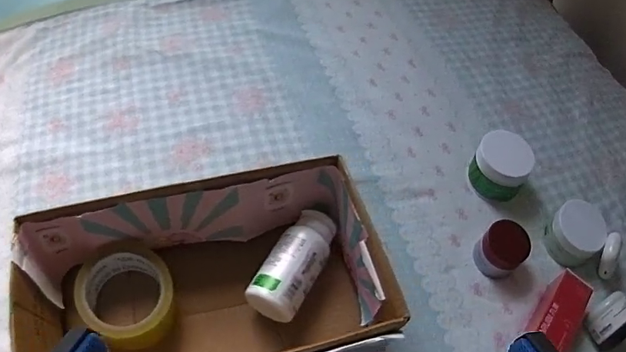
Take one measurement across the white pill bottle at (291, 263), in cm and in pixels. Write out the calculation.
True size ≈ 5.0 cm
Edge pixels: (270, 250), (317, 279)
Size in the image = √((317 - 270)² + (279 - 250)²) = 55 px
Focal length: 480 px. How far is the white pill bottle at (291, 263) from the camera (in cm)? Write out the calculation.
Distance = focal length · true size / size in the image = 480 · 5.0 / 55 = 43.6 cm
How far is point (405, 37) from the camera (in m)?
0.679
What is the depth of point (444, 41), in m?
0.681
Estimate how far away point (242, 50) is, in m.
0.644
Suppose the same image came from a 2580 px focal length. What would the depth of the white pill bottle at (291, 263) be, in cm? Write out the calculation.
Distance = focal length · true size / size in the image = 2580 · 5.0 / 55 = 234.5 cm
